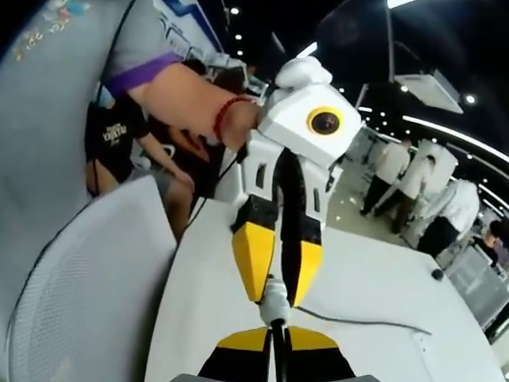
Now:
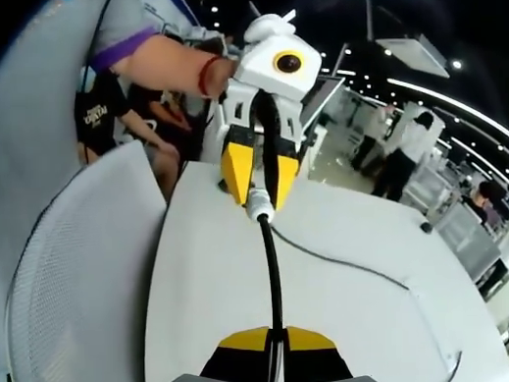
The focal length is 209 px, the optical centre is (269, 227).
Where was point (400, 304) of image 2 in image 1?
[406, 358]
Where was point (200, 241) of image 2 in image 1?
[208, 288]
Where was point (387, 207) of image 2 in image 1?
[400, 254]
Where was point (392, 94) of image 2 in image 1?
[407, 132]
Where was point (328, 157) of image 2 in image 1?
[341, 195]
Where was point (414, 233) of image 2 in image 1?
[425, 281]
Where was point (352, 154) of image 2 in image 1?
[366, 193]
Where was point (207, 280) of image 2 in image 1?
[211, 330]
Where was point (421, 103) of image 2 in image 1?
[435, 140]
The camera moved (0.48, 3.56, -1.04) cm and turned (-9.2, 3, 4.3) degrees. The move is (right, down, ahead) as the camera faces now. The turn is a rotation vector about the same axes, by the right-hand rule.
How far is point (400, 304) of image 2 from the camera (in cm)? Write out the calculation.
Match in image 1: (406, 358)
Lens distortion: too large to triangulate
Estimated depth ≈ 39.3 cm
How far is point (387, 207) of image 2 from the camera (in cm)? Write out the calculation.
Match in image 1: (400, 254)
Lens distortion: too large to triangulate
Estimated depth ≈ 80.9 cm
